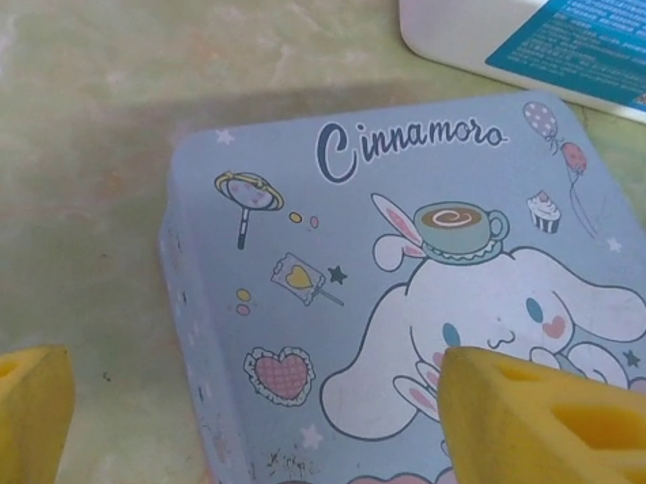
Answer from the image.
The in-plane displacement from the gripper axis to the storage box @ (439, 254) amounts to 6.1 centimetres to the right and 3.7 centimetres down.
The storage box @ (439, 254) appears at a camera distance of 17.6 centimetres.
